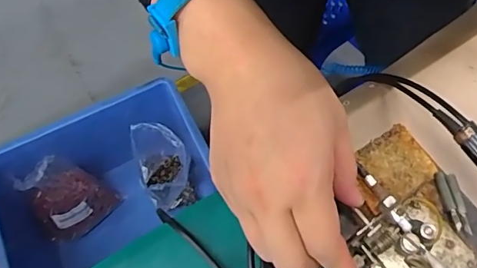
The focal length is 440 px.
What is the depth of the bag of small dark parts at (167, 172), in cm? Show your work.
Edge pixels: (148, 122), (172, 209)
Real span ≈ 21.3 cm
Span in pixels = √((172 - 148)² + (209 - 122)²) = 90 px
Depth = focal length × real span / span in pixels = 440 × 21.3 / 90 = 104.1 cm
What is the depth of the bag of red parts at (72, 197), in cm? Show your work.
Edge pixels: (42, 158), (93, 228)
Real span ≈ 19.9 cm
Span in pixels = √((93 - 42)² + (228 - 158)²) = 87 px
Depth = focal length × real span / span in pixels = 440 × 19.9 / 87 = 100.6 cm
